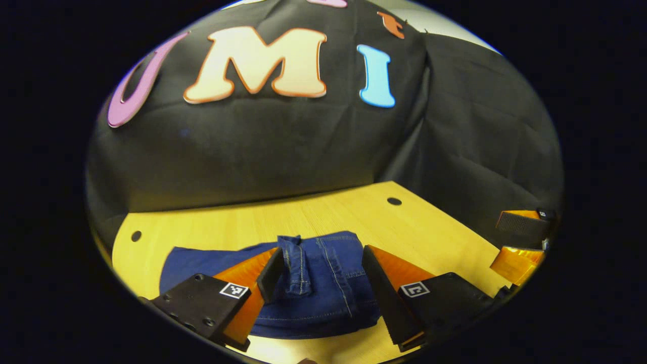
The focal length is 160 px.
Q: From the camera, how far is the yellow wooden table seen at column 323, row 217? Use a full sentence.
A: The yellow wooden table seen at column 323, row 217 is at a depth of 394 mm.
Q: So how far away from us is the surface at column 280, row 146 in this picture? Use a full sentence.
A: Along the camera's viewing axis, the surface at column 280, row 146 is 369 mm out.
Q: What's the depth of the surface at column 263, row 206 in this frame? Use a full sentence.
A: The surface at column 263, row 206 has a depth from the camera of 412 mm.
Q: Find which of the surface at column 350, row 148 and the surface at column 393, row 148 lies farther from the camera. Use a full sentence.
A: Between the surface at column 350, row 148 and the surface at column 393, row 148, the one lying at greater depth is the surface at column 393, row 148.
